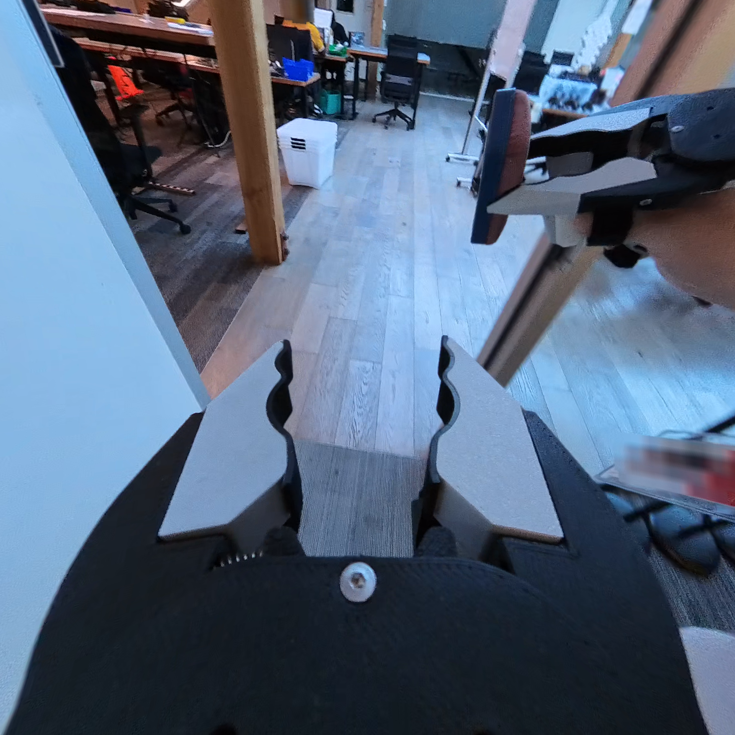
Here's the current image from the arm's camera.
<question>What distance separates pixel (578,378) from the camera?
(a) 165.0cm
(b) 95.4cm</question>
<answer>a</answer>
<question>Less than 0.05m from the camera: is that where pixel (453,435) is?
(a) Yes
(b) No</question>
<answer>b</answer>
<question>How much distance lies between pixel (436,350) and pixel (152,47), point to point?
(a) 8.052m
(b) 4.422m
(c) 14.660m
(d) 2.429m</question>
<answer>d</answer>
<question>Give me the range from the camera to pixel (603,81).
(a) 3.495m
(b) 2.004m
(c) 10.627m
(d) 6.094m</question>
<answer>a</answer>
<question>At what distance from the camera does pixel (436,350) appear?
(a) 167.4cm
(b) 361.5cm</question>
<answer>a</answer>
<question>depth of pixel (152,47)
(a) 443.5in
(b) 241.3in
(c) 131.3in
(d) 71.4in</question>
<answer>d</answer>
